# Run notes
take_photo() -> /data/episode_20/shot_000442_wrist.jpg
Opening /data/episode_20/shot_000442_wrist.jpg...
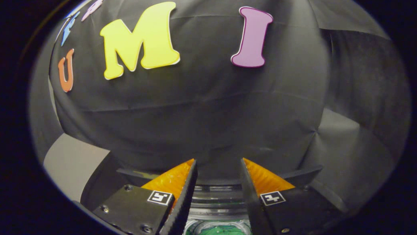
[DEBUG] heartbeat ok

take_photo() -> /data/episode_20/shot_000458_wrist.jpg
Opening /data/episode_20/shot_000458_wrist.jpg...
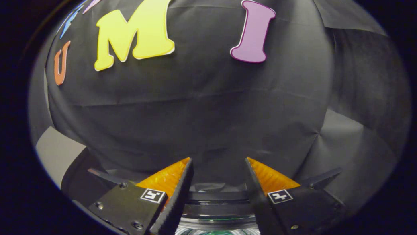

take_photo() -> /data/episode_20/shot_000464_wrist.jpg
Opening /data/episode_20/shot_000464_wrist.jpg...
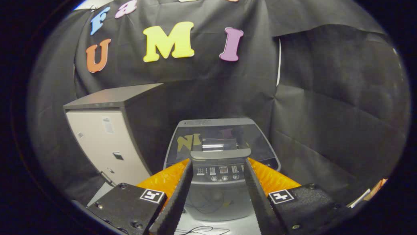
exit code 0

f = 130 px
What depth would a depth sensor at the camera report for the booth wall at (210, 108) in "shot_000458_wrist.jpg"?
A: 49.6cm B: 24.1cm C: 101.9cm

A

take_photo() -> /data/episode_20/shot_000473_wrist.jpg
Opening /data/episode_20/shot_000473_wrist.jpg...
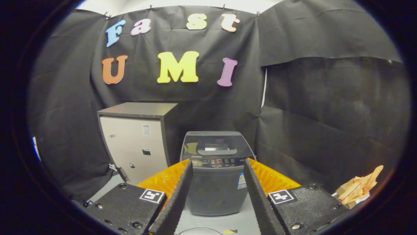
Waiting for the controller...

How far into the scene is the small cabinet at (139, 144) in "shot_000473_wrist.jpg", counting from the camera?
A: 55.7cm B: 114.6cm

A

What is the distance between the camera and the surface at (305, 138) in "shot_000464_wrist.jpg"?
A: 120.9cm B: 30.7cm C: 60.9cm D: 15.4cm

C

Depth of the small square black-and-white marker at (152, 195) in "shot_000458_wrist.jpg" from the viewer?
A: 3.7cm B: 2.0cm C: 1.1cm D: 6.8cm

D

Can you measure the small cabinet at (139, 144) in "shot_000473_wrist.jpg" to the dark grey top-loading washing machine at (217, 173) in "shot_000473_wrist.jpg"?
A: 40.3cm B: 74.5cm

A

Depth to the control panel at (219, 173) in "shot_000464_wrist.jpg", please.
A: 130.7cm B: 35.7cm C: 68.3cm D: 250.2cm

B

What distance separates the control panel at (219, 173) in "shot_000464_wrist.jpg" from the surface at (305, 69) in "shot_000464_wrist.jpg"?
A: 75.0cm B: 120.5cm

A

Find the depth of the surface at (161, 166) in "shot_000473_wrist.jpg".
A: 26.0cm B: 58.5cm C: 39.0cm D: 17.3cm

B

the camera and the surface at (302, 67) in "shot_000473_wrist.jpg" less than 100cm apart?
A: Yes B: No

A

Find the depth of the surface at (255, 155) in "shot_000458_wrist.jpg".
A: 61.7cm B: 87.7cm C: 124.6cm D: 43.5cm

A

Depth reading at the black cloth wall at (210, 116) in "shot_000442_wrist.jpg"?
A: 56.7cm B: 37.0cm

A

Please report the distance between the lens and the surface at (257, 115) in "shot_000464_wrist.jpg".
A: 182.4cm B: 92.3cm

B

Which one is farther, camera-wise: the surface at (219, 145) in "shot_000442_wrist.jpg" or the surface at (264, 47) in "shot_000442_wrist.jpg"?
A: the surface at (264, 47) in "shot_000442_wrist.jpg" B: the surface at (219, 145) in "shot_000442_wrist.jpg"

B

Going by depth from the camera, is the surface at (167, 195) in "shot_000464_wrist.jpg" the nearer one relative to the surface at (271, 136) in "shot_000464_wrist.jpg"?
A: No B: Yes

B

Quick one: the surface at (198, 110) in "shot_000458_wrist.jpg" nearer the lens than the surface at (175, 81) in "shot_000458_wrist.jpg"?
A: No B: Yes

A

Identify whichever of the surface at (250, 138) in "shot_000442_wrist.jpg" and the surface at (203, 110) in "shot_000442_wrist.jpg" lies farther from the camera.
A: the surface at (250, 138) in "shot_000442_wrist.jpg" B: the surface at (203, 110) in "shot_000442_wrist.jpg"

A

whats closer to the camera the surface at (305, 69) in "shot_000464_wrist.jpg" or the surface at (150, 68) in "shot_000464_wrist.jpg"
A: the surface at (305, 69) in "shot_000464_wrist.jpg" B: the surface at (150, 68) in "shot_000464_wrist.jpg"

A

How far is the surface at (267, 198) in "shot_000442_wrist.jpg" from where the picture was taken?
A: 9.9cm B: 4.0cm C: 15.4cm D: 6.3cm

D

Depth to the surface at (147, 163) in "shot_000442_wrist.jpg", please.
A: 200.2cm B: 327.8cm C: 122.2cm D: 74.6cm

D

